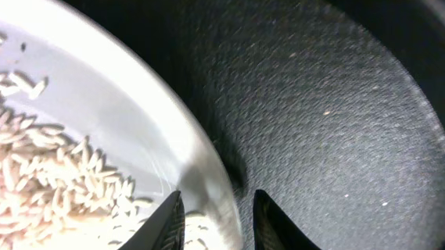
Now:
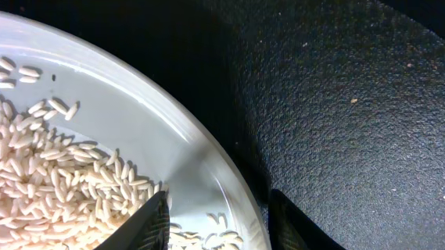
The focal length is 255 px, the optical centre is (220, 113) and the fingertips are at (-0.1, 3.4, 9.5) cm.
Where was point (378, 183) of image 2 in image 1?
[334, 189]
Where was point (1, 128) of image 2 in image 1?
out of view
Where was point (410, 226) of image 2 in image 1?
[354, 228]
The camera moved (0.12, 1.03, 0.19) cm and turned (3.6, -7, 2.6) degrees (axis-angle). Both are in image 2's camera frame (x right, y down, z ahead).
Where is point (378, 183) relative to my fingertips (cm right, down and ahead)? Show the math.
In image 1: (334, 189)
Lens distortion: small
With the camera's turn undone = (334, 189) rotated by (-3.6, 7, -2.6) degrees = (381, 206)
Shift in y = 206 - 183 = 23 px
Pixels from centre = 206 - 113 = 93 px
Depth = (focal length * move down - pixels from centre * move ahead) / shift = (255 * 1.03 - 93 * 0.19) / 23 = (262.65 - 17.67) / 23 = 244.98 / 23 = 10.7 cm
Right of the camera = (x - centre x) * depth / focal length = (378 - 220) * 10.7 / 255 = 6.6 cm
Down from the camera = (y - centre y) * depth / focal length = (183 - 113) * 10.7 / 255 = 2.9 cm
Offset = (right, down, depth) - fingertips = (6.6, 2.9, 10.7) - (-0.1, 3.4, 9.5) = (6.7, -0.5, 1.2) cm
Between the fingers? no
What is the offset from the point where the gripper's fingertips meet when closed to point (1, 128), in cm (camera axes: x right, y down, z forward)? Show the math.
In image 1: out of view, so can't triangulate
Estimated depth ≈ 8.6 cm
Right of the camera = (x - centre x) * depth / focal length = (1 - 220) * 8.6 / 255 = -7.4 cm
Down from the camera = (y - centre y) * depth / focal length = (128 - 113) * 8.6 / 255 = 0.5 cm
Offset = (right, down, depth) - fingertips = (-7.4, 0.5, 8.6) - (-0.1, 3.4, 9.5) = (-7.3, -2.9, -0.9) cm
Between the fingers? no
